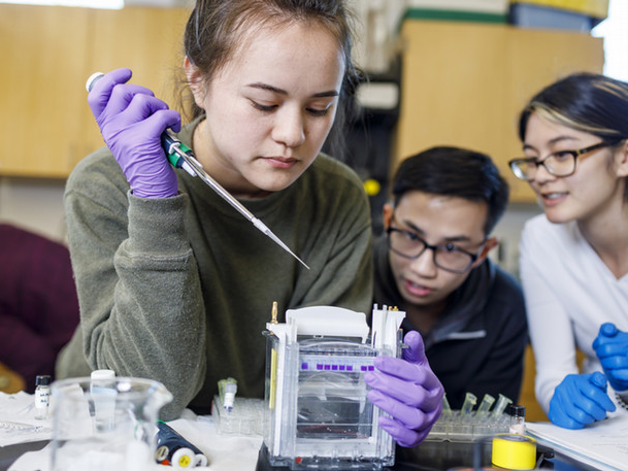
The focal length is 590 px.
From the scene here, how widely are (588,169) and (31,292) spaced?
6.12 feet

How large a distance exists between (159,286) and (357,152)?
232cm

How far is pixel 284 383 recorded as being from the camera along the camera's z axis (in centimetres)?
73

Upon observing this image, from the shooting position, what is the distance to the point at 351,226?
3.92 feet

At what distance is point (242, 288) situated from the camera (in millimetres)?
1106

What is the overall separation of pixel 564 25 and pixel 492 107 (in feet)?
1.92

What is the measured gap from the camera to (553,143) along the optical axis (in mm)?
1445

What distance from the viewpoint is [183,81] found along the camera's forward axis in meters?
1.10

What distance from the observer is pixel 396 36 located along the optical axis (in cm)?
329

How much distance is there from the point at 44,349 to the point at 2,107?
63.6 inches

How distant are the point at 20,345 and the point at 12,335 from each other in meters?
0.05

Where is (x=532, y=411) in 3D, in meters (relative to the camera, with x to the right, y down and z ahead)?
(0.98, 0.79, 2.67)

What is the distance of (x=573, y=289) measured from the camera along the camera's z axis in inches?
60.4

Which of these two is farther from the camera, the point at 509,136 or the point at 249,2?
the point at 509,136

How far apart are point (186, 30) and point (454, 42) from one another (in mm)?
2272

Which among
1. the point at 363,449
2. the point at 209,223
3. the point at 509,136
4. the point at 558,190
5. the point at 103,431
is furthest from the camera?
the point at 509,136

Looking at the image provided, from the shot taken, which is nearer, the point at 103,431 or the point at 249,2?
the point at 103,431

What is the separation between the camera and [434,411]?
814 mm

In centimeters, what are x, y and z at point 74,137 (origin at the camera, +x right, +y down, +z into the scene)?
(-122, -50, 302)

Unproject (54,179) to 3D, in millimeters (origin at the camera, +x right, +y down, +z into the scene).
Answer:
(-1413, -303, 3208)

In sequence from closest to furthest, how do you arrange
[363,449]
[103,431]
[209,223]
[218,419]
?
[103,431] < [363,449] < [218,419] < [209,223]

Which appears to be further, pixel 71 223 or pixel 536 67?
pixel 536 67

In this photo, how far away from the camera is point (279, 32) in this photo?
34.8 inches
